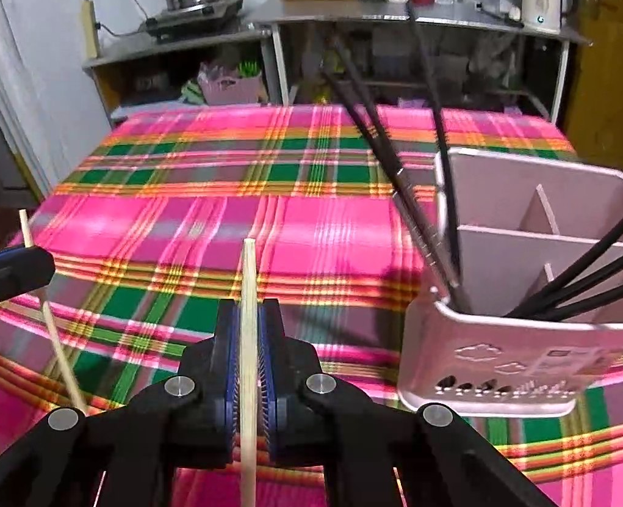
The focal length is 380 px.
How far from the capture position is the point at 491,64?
1.273m

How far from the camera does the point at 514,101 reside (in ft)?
4.362

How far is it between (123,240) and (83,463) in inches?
13.89

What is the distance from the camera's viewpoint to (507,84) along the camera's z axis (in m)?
1.316

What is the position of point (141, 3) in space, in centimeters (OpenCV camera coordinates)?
(-74.1, -114.5, 131.2)

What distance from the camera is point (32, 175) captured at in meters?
1.142

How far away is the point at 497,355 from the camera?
0.180m

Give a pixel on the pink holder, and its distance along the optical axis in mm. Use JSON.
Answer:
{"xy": [545, 346], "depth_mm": 166}

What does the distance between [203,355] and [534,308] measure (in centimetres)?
17.3

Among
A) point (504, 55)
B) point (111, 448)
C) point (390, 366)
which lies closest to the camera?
point (111, 448)

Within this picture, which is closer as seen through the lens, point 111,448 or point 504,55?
point 111,448

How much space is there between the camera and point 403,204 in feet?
0.520

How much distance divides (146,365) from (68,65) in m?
1.302

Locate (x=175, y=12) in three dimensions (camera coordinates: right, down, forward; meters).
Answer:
(-0.444, -0.835, 1.043)

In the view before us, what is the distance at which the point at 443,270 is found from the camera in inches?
6.60

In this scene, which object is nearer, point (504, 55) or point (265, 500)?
point (265, 500)

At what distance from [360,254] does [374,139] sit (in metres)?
0.199

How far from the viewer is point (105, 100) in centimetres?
124.7
